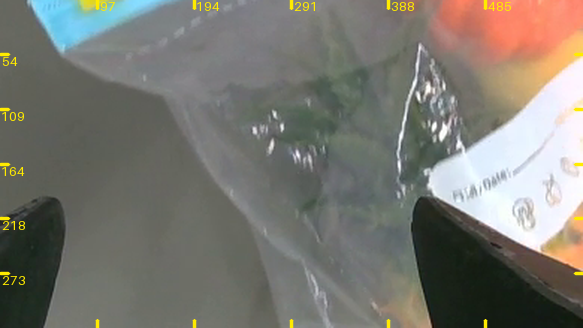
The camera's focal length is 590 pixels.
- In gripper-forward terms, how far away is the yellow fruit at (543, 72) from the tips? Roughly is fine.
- 7 centimeters
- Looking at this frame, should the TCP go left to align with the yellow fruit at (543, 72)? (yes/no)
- No
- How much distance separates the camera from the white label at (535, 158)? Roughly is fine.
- 19 centimeters
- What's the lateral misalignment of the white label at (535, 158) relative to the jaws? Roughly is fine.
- 10 centimeters to the right
